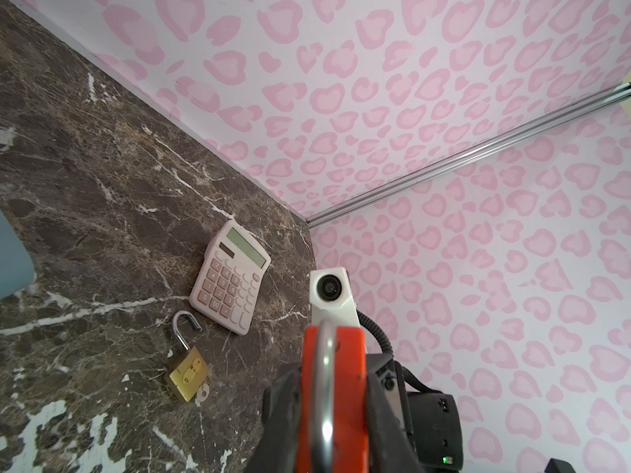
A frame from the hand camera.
What depth does the camera see the spot at pixel 224,47 at?
Answer: 41.5 centimeters
closer to camera: the spot at pixel 152,276 or the spot at pixel 460,278?
Answer: the spot at pixel 152,276
What's the depth to the spot at pixel 251,266?
Answer: 48.4 centimeters
Can you estimate how far the spot at pixel 224,47 is from the spot at pixel 51,297?
Answer: 37.6 centimeters
If you measured straight from the spot at pixel 251,266 to the spot at pixel 460,278 with a ruler, what would you get?
Answer: 58.6 centimeters
Figure out whether the spot at pixel 51,297 or the spot at pixel 53,123 is nearer the camera.
Answer: the spot at pixel 51,297
For this image, determine the depth of the spot at pixel 186,68.
Answer: 43.1 centimeters
